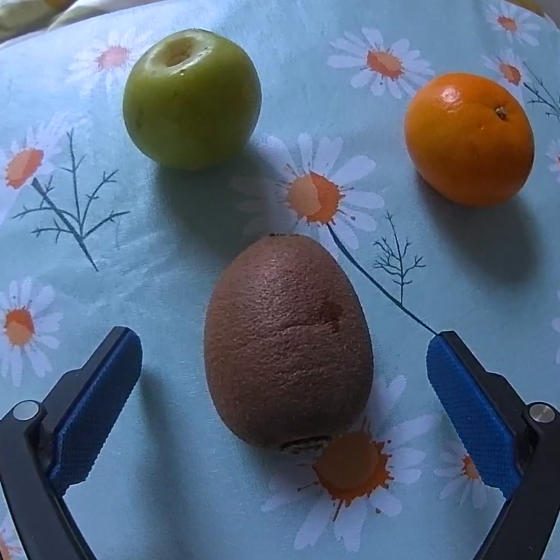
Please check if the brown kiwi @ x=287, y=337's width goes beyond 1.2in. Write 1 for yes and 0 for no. 1
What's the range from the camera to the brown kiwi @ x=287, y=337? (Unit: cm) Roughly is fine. 9cm
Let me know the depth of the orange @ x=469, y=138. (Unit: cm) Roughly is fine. 12cm
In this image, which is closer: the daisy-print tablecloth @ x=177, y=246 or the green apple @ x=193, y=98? the green apple
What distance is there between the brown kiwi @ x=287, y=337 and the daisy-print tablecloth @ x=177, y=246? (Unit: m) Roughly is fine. 0.06m
